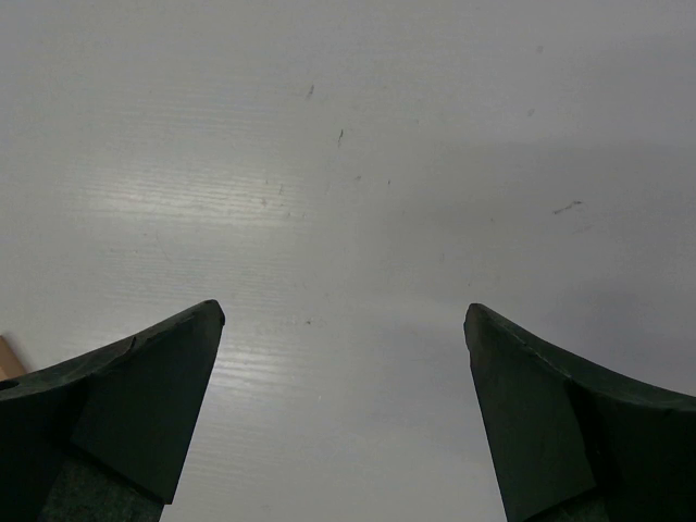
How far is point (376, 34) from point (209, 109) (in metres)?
0.121

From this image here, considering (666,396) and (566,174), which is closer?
(666,396)

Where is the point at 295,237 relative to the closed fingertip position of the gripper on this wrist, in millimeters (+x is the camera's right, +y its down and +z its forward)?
(-35, -32, 131)

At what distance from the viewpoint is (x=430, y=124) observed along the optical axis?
0.893 feet

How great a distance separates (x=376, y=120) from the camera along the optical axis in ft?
0.902

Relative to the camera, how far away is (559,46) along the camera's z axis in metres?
0.265

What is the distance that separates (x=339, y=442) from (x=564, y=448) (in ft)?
0.742

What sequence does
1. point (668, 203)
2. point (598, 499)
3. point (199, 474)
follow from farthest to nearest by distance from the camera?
point (199, 474)
point (668, 203)
point (598, 499)

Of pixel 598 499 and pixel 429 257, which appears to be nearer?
pixel 598 499

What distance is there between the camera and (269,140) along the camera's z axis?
0.281 m

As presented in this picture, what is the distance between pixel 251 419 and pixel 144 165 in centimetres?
18.6

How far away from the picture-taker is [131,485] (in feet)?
0.305

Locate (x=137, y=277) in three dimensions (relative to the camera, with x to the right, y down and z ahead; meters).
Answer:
(-0.150, 0.013, 0.290)

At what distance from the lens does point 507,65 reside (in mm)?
268

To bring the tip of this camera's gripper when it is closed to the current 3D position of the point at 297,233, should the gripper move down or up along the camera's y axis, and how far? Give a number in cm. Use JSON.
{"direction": "up", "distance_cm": 3.5}

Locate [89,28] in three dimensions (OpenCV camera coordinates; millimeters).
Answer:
(-183, -158, 289)

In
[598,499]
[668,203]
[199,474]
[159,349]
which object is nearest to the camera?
[598,499]

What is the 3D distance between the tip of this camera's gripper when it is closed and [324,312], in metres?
0.133

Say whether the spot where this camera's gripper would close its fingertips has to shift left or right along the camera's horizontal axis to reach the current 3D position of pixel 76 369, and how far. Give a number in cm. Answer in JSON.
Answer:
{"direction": "left", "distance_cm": 5.3}

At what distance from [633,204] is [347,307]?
0.191 m

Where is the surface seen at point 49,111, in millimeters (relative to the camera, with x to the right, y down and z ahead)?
(-213, -102, 293)

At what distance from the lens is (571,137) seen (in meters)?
0.266

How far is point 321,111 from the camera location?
27.8 centimetres

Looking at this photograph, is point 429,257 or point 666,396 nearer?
point 666,396

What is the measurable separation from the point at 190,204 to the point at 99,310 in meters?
0.098

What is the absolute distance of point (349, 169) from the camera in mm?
277

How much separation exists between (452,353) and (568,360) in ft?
0.608
